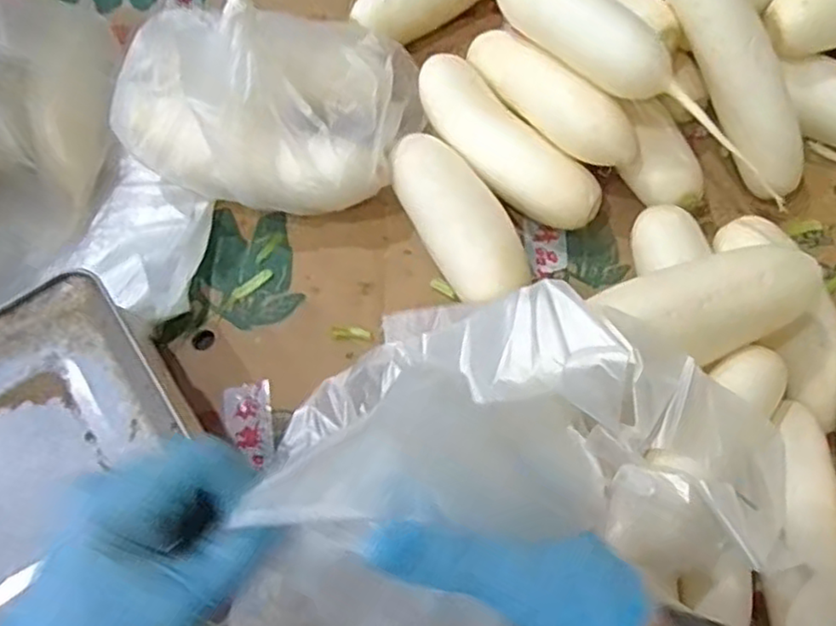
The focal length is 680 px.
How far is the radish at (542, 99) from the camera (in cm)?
59.5
